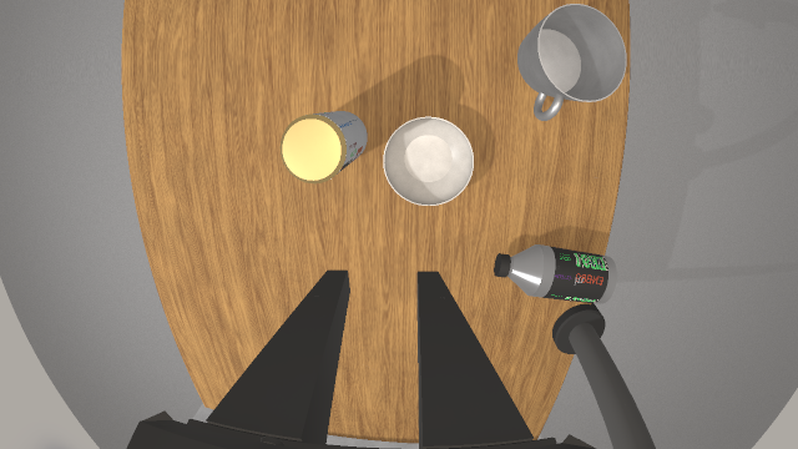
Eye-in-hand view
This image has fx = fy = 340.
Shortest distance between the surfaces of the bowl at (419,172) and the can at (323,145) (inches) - 1.0 in
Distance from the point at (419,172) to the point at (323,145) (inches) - 6.0 in
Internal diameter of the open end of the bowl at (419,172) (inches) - 4.0 in
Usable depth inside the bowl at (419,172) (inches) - 1.0 in
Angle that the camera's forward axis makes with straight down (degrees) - 21 deg
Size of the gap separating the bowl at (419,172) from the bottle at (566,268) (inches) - 3.7 in
